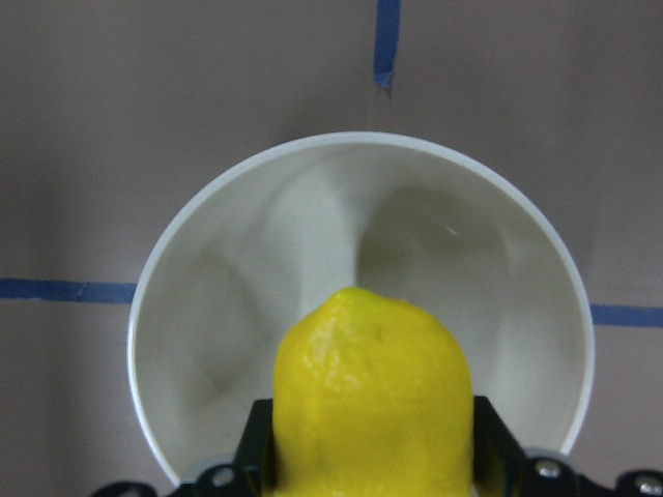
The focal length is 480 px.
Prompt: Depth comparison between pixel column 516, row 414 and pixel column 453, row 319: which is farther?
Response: Looks like pixel column 453, row 319.

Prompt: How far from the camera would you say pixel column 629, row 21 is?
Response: I'd say 20.0 cm.

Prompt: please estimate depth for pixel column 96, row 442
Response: Roughly 24.7 cm from the viewpoint.

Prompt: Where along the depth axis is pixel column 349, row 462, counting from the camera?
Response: Approximately 12.1 cm.

